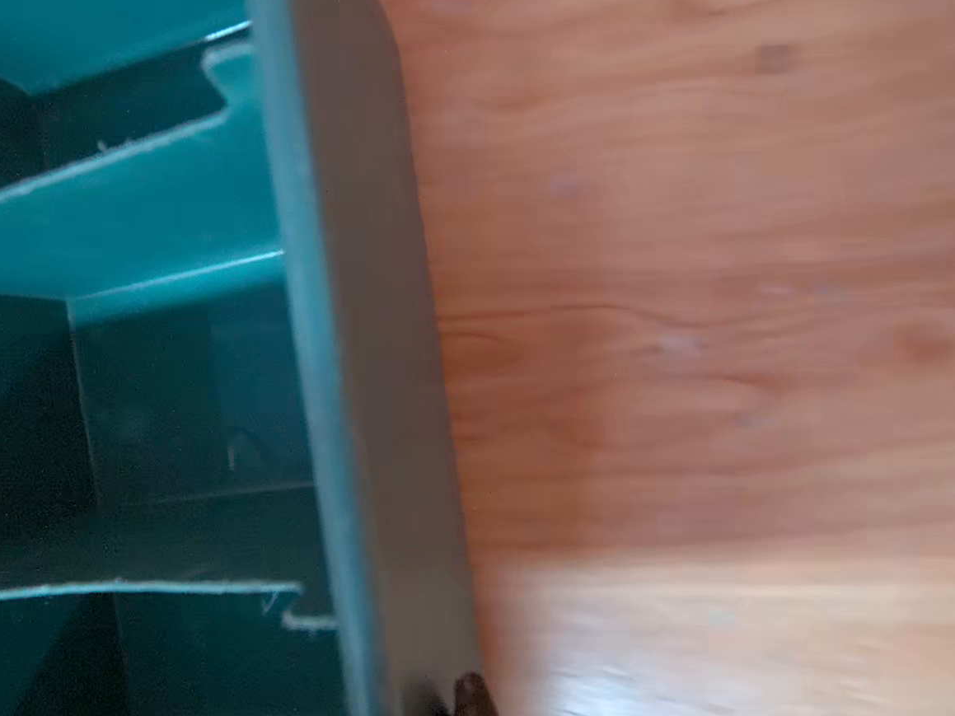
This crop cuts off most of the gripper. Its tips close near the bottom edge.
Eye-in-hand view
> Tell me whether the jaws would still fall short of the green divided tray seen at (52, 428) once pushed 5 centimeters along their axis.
Yes
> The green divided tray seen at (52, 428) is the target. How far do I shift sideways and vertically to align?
Left by 10.1 centimeters / up by 1.0 centimeters
